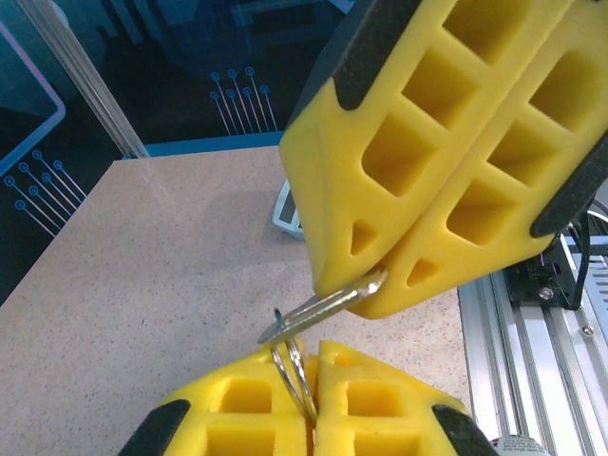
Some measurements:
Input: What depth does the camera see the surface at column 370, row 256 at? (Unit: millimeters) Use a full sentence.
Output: The camera sees the surface at column 370, row 256 at a depth of 64 mm.
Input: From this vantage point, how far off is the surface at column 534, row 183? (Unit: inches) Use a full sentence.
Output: In camera coordinates, the surface at column 534, row 183 has a depth of 2.5 in.
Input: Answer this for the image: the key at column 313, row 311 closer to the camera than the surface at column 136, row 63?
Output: yes
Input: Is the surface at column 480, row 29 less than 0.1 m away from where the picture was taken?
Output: yes
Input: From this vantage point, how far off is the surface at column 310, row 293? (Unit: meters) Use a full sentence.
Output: In this image, the depth of the surface at column 310, row 293 is roughly 0.488 m.
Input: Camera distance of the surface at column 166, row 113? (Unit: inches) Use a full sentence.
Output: The distance from the camera to the surface at column 166, row 113 is 31.9 in.
